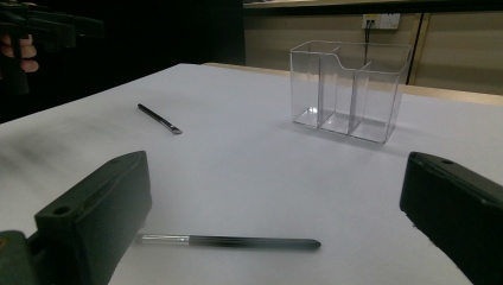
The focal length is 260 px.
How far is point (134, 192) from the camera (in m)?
0.077
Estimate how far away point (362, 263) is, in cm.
18.1
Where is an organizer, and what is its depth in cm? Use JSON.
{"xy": [348, 75], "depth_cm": 28.8}
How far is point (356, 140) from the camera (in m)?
0.315
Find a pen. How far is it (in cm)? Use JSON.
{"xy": [147, 111], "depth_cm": 44.1}
